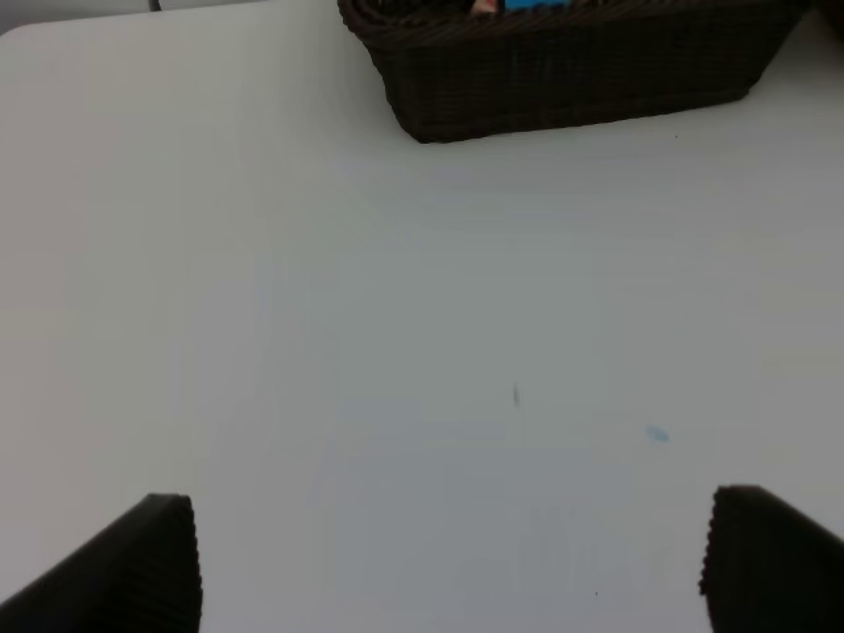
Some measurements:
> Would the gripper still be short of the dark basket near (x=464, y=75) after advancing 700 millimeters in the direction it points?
no
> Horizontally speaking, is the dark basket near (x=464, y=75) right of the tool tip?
yes
